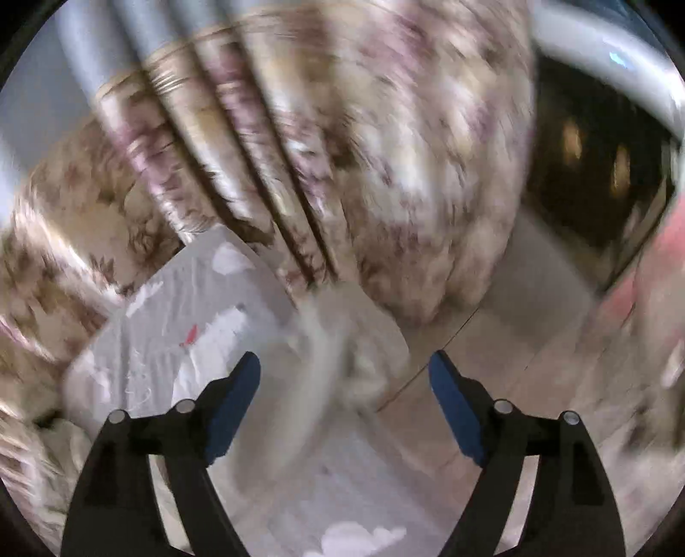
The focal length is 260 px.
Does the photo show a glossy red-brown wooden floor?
No

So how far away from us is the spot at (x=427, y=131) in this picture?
35.0 cm

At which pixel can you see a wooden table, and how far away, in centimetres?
No wooden table in this image

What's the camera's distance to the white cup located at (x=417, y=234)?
Not visible

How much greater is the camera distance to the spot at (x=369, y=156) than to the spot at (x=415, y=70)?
17.1 cm

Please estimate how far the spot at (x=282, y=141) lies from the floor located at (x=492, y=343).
82.2 cm

